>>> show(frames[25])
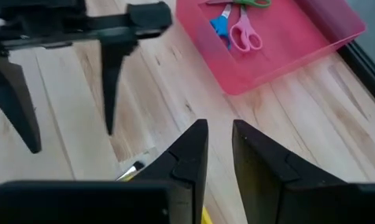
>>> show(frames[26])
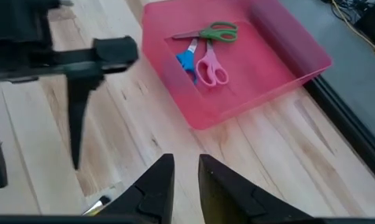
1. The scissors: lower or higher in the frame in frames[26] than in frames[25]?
Lower.
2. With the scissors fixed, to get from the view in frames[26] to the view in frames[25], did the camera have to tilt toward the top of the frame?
No.
